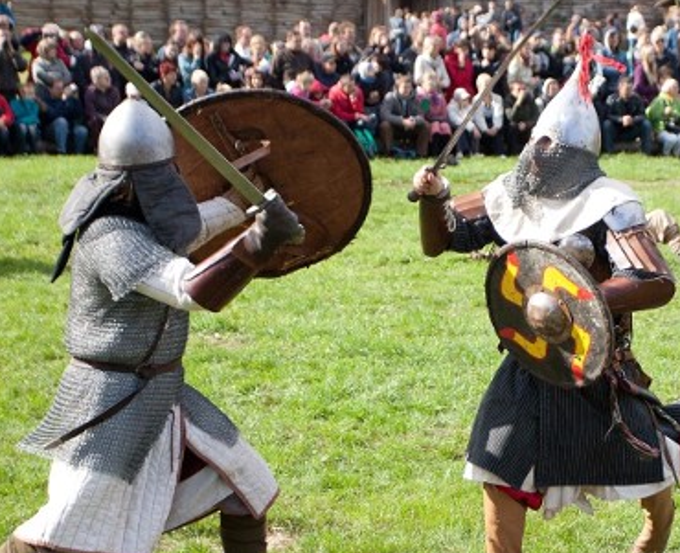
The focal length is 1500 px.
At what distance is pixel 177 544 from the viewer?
5.57 meters

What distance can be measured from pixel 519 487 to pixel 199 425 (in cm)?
114

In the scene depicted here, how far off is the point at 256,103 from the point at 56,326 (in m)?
4.18

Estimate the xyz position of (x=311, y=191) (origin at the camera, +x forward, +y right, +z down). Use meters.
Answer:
(4.83, -0.09, -0.27)

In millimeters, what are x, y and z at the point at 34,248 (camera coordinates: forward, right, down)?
(10668, -2188, -197)

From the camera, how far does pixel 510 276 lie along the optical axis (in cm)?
486

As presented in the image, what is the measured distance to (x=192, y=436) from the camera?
14.9 feet

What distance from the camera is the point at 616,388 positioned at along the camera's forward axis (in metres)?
5.03

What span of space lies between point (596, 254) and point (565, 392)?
47cm

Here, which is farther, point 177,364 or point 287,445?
point 287,445

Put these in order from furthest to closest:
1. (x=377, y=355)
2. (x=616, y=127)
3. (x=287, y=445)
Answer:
(x=616, y=127) → (x=377, y=355) → (x=287, y=445)

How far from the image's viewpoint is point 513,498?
5.07 meters

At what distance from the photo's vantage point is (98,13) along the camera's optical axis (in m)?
28.8

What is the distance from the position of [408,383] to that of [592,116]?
2.82m

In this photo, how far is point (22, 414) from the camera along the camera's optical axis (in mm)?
7058

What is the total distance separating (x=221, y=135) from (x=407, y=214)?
7.80 m

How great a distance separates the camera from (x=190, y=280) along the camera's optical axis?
407 centimetres

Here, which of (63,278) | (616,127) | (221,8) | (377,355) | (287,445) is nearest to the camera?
(287,445)

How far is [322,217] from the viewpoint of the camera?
4871mm

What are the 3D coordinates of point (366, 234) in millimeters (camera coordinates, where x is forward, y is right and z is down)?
(11521, 204, -324)

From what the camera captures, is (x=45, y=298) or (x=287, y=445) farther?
(x=45, y=298)

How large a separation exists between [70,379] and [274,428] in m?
2.56

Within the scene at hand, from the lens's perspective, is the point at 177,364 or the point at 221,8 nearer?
the point at 177,364
